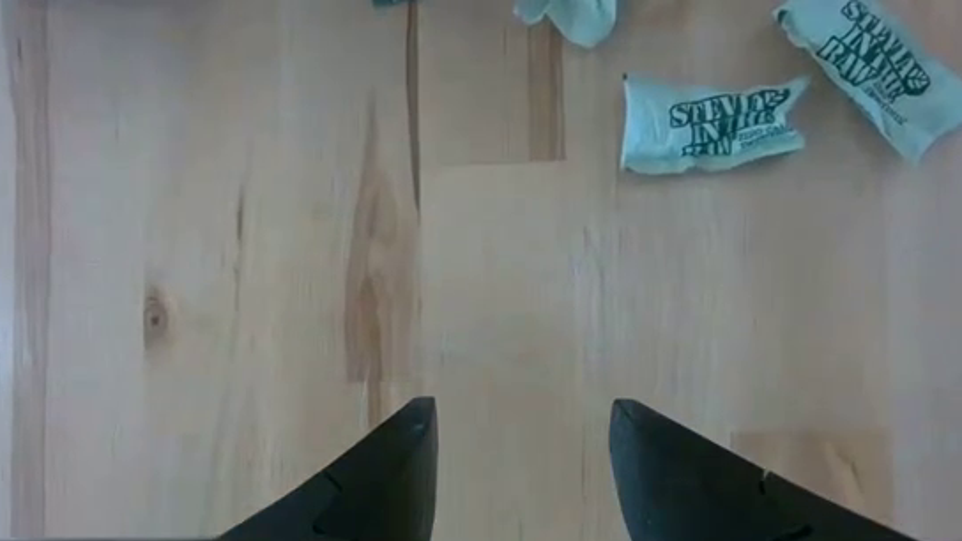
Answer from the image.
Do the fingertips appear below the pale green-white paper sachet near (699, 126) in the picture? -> yes
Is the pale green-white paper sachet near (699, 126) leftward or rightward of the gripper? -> right
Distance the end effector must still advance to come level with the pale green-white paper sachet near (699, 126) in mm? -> 67
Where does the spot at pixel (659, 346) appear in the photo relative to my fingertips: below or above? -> above
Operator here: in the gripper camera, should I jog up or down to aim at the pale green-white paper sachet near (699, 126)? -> up
